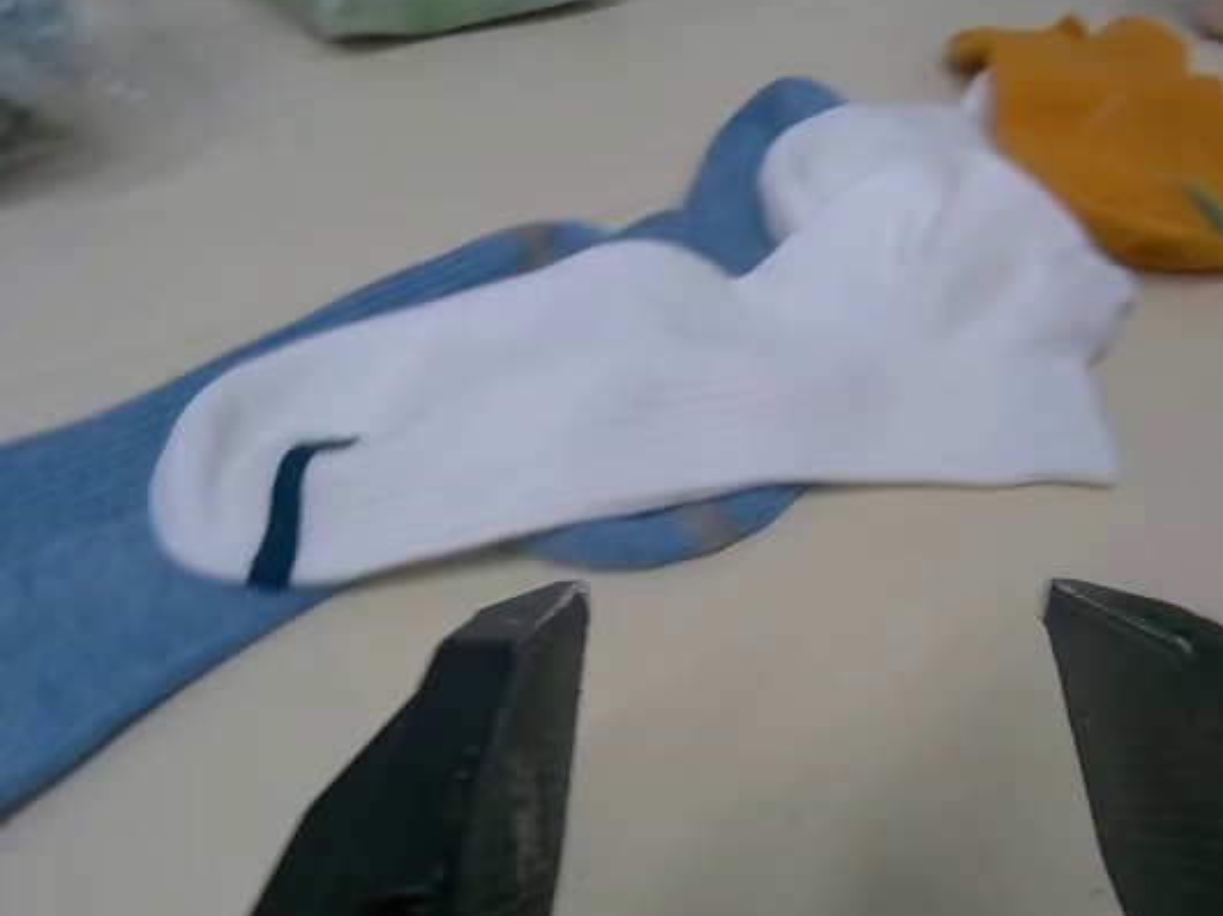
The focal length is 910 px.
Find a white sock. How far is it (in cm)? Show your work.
Position in the image: (672, 386)
Edge pixels: (207, 387), (1122, 269)
Size in the image = √((1122 − 207)² + (387 − 269)²) = 923 px
Actual size ≈ 21.0 cm
Depth = focal length × actual size ÷ size in the image = 910 × 21.0 ÷ 923 = 20.7 cm
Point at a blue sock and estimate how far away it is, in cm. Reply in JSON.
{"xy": [93, 594], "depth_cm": 16.1}
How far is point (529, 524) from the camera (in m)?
0.169
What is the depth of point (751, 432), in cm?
18.9
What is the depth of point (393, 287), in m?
0.223
